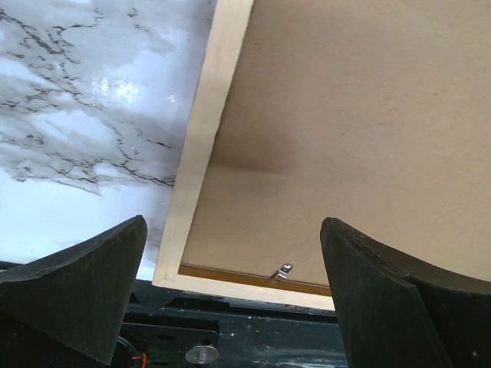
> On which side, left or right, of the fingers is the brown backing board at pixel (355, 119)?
right
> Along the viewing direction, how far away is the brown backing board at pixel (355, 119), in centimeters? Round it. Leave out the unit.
17
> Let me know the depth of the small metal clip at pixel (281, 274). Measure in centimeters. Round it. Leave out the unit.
22
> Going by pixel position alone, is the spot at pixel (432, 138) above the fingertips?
yes
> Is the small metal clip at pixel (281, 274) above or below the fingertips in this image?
below
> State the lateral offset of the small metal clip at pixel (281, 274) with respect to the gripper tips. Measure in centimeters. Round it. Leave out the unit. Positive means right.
+3
